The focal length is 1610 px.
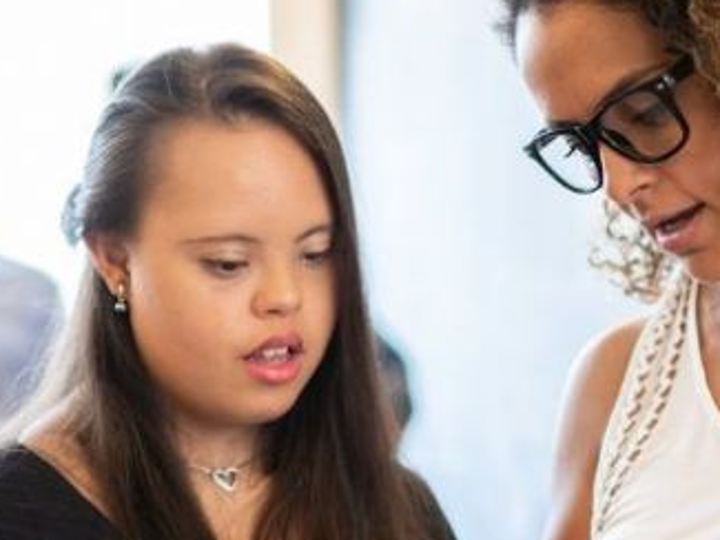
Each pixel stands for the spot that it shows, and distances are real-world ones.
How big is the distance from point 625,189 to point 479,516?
218 centimetres

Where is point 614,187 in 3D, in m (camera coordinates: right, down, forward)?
(0.18, -0.06, 1.13)

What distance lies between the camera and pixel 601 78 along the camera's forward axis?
3.70ft

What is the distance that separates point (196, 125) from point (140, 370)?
0.66 ft

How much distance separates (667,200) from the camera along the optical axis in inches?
44.6

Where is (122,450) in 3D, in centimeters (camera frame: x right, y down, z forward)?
(-18, 14, 122)

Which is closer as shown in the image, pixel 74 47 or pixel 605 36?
pixel 605 36

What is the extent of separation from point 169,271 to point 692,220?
39cm

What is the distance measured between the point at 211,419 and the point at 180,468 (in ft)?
0.19

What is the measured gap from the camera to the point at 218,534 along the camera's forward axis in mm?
1255

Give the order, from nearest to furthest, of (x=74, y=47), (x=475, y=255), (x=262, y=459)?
(x=262, y=459)
(x=475, y=255)
(x=74, y=47)

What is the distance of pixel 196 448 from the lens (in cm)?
129

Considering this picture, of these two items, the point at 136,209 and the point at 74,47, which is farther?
the point at 74,47

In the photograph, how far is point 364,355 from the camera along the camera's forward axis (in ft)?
4.44

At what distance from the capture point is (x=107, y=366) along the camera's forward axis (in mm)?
1287

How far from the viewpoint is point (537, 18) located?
1.16 meters

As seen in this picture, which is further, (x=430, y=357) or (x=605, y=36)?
(x=430, y=357)

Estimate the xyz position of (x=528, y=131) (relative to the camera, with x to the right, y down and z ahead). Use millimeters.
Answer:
(300, -246, 2912)

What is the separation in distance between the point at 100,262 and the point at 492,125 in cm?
188

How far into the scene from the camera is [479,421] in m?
3.22

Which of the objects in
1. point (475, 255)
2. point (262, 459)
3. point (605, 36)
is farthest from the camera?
point (475, 255)

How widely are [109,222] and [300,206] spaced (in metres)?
0.16

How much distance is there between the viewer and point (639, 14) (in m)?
1.12
